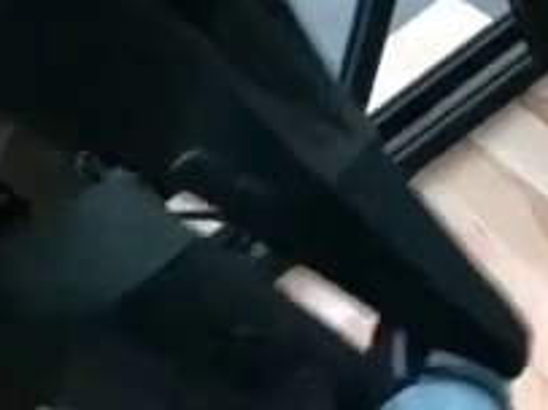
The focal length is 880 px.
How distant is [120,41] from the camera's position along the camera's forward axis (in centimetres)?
9.9

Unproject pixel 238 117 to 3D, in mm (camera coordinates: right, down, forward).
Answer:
(-4, -10, 104)

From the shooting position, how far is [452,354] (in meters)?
0.111

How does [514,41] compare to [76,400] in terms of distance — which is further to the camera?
[514,41]

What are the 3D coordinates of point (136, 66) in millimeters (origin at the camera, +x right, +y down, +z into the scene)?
(-15, -15, 101)

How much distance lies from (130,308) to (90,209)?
27mm

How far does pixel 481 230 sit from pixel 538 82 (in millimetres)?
148

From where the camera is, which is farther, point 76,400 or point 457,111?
point 457,111

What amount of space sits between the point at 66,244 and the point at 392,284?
0.173 ft

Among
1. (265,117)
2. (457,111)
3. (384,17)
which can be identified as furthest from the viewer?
(457,111)

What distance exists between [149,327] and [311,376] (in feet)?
0.106

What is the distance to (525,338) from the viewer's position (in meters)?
0.115

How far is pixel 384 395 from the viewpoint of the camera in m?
0.113

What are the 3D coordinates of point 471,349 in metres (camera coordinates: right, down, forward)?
(0.025, 0.019, 0.110)

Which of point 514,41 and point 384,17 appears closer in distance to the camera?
point 384,17

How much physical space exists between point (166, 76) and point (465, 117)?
0.585 metres

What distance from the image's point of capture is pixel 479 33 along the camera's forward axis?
0.709m

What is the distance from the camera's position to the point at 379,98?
746 mm

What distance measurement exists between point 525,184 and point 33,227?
1.669 feet

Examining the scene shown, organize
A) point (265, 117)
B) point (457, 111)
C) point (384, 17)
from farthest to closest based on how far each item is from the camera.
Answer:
point (457, 111) > point (384, 17) > point (265, 117)

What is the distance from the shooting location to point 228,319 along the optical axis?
132mm

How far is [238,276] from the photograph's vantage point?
0.144 meters

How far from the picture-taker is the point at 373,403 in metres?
0.117
